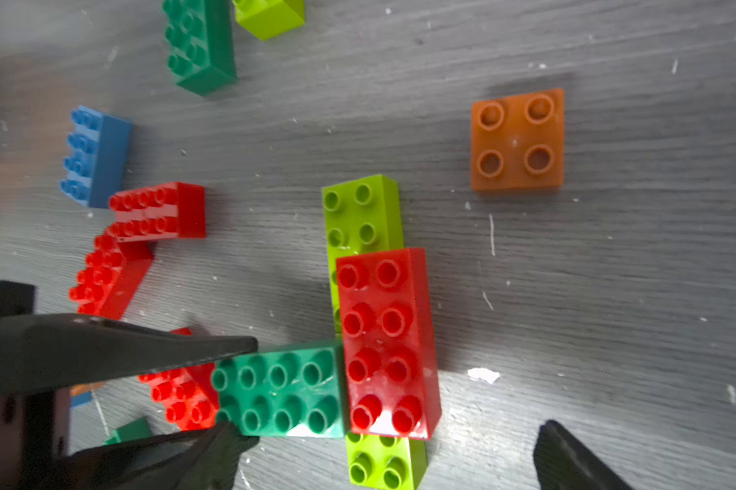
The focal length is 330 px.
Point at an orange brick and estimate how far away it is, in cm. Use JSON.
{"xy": [516, 124], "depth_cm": 12.1}
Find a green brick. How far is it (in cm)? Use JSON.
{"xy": [283, 391], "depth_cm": 13.7}
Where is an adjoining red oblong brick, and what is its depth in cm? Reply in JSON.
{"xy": [385, 286], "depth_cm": 12.1}
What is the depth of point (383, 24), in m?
0.164
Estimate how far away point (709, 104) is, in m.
0.113
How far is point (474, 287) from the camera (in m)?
0.147
